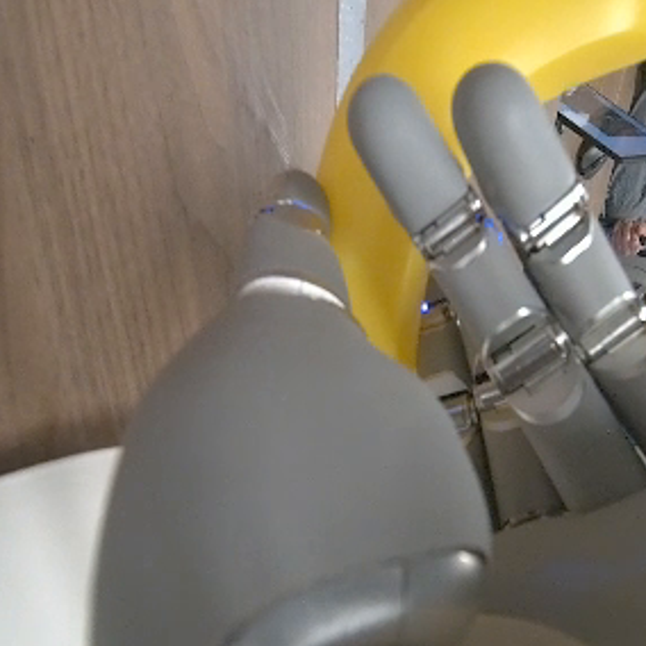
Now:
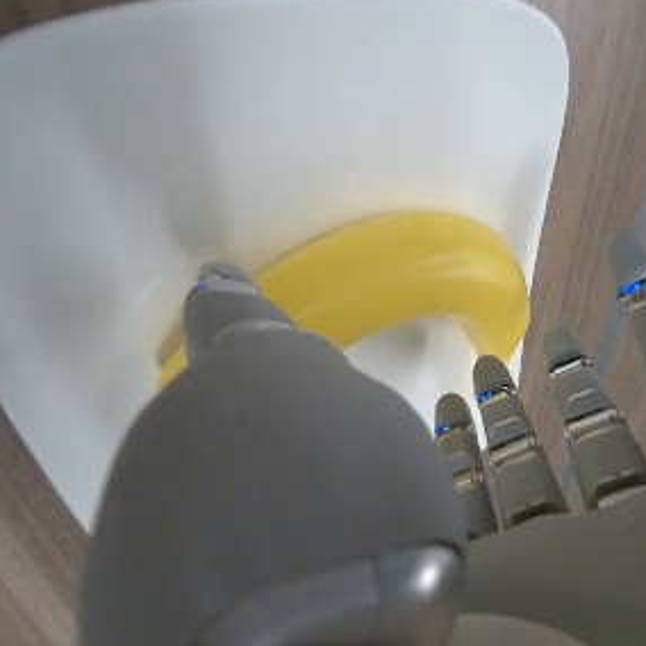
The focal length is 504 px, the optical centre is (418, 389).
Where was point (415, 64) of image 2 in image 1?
[5, 525]
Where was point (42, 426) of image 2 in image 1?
out of view
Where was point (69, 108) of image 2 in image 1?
out of view
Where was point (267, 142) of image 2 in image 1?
out of view
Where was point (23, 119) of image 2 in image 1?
out of view
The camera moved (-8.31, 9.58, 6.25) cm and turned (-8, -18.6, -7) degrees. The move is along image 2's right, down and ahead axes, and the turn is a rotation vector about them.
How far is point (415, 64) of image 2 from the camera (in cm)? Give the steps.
In image 1: (5, 525)
Lens distortion: small, but non-square pixels can throw off triangulation
Estimated depth ≈ 15.8 cm
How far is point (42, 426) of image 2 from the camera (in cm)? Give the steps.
In image 1: out of view, so can't triangulate
Estimated depth ≈ 15.1 cm
